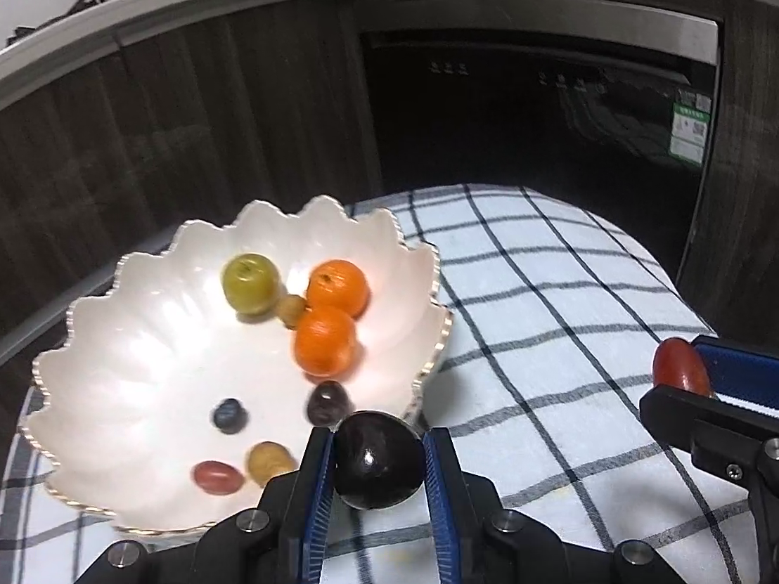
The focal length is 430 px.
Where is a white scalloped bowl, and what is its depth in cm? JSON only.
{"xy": [117, 373], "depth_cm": 28.6}
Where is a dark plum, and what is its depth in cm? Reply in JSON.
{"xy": [379, 469], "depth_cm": 11.0}
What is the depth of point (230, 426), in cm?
25.2
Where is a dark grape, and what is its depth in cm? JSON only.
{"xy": [326, 403], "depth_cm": 23.7}
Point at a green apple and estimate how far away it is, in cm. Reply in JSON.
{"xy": [251, 282], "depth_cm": 31.3}
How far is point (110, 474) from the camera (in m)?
0.213
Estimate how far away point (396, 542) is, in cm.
20.0
